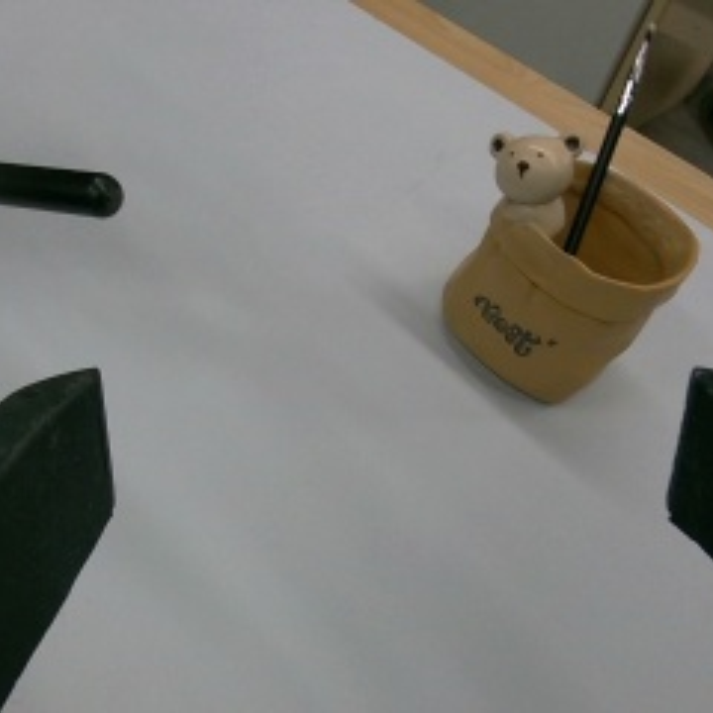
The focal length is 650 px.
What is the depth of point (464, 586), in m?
0.231
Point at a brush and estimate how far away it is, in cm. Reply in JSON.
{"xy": [22, 185], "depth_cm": 17.4}
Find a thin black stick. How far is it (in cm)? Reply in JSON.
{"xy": [601, 176], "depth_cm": 26.6}
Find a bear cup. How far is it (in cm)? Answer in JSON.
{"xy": [557, 307], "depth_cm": 24.7}
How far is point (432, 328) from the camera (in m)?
0.307
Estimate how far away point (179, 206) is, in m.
0.335
